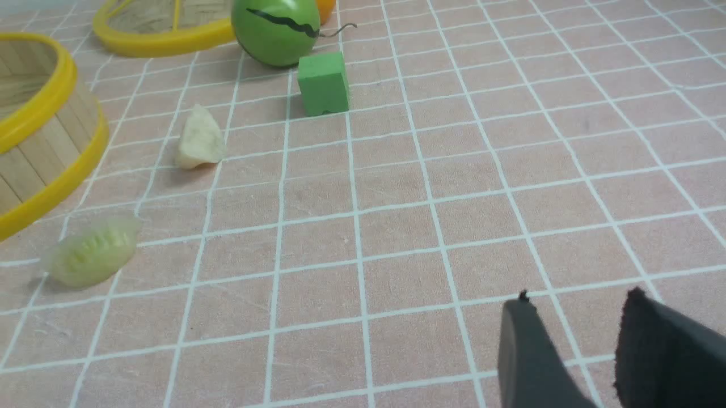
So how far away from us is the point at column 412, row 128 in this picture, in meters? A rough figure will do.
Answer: Approximately 0.38 m.
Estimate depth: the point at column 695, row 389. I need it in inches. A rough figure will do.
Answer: Approximately 3 in.
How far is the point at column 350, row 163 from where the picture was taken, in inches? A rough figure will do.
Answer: Approximately 14 in.
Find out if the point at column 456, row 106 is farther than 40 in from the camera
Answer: No.
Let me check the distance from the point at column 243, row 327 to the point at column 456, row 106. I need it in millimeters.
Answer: Approximately 232 mm.
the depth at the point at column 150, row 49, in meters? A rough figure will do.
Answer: Approximately 0.52 m.
